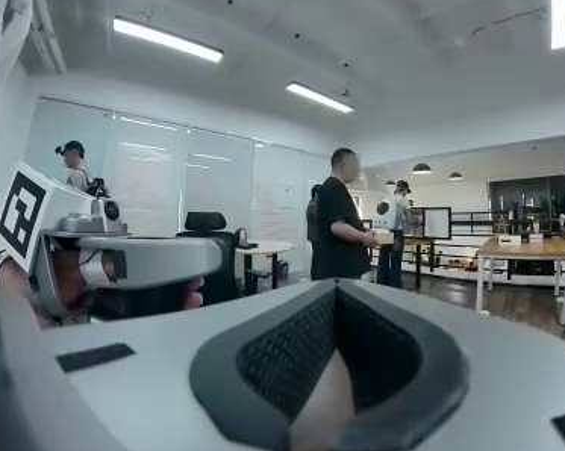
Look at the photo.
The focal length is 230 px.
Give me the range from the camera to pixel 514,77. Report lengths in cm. around 175.1 centimetres
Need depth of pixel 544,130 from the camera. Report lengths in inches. around 62.7 inches
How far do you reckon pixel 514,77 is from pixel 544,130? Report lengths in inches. around 38.2 inches
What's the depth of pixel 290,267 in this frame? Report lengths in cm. around 428.9 centimetres
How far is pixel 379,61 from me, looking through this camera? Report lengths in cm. around 279.4 centimetres
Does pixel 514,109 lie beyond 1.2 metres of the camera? yes
